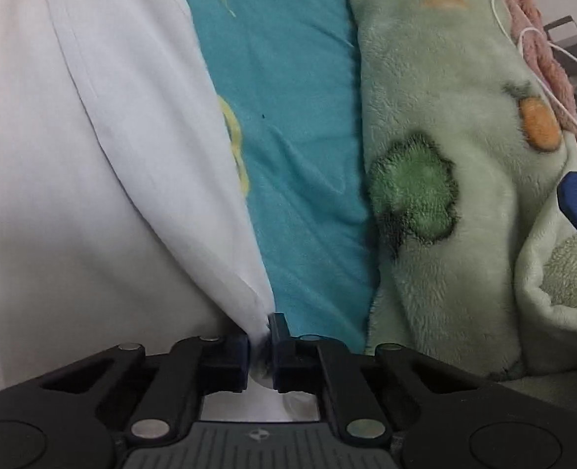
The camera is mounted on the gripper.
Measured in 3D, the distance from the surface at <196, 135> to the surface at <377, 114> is 174 mm.
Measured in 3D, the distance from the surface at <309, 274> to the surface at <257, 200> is 55 mm.
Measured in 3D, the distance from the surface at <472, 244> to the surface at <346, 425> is 190 mm.
